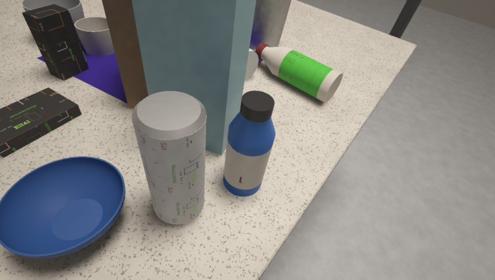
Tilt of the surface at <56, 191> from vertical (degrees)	47°
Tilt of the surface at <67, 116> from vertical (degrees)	0°
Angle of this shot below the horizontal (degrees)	45°
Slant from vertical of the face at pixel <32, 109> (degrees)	90°
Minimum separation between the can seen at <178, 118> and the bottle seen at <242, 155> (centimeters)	2.8 cm
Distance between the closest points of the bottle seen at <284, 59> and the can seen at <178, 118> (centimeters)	25.7 cm
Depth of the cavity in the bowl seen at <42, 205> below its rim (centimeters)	3.6 cm
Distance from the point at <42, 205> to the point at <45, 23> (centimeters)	24.9 cm
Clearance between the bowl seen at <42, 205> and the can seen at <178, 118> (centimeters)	2.2 cm
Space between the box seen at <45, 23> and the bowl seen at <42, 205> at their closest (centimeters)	20.2 cm
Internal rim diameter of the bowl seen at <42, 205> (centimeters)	9.6 cm
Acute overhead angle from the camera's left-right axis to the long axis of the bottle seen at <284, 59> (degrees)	40°
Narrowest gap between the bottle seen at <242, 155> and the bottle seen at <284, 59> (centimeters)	18.6 cm
